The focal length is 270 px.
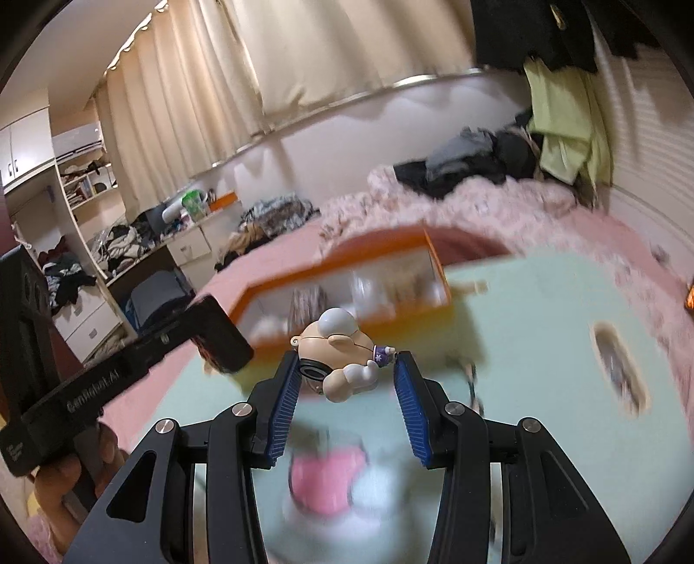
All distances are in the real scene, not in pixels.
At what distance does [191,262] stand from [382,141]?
4.153 ft

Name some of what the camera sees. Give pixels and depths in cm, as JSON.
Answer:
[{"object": "figurine", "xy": [340, 360], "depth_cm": 11.5}]

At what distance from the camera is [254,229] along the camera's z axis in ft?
4.559

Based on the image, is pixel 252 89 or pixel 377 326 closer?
pixel 377 326

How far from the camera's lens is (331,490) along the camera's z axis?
0.492ft

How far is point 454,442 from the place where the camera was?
0.062 meters

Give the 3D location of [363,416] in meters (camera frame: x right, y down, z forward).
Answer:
(0.015, 0.101, 0.198)

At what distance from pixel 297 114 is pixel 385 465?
57.93 inches

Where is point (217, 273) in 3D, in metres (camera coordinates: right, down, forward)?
(-0.678, -0.089, 1.309)

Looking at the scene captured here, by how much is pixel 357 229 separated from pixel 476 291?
681 millimetres

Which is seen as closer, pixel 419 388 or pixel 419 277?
pixel 419 388

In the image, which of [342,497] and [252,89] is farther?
[252,89]

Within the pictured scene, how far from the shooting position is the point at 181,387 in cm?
31.1

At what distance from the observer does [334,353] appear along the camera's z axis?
115mm

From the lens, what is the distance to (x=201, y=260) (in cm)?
138.5

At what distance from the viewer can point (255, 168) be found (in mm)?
1394

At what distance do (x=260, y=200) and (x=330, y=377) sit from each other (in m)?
1.592

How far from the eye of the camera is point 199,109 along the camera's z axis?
1128mm
